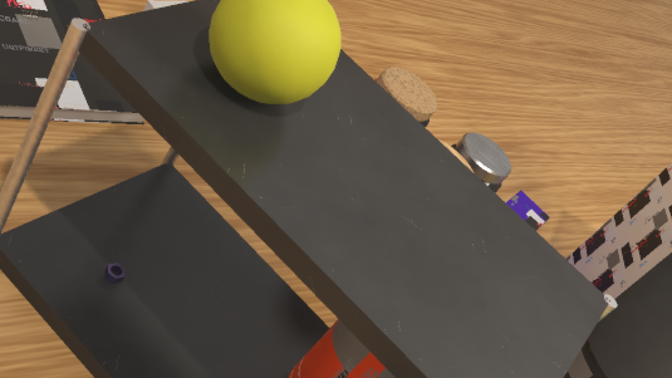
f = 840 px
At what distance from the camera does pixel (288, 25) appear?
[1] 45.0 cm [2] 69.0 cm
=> 1
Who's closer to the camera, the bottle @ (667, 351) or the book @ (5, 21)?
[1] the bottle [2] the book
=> 1
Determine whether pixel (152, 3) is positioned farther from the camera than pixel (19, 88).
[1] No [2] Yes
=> 2
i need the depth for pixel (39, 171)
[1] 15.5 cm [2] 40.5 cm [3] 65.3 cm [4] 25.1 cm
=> 3
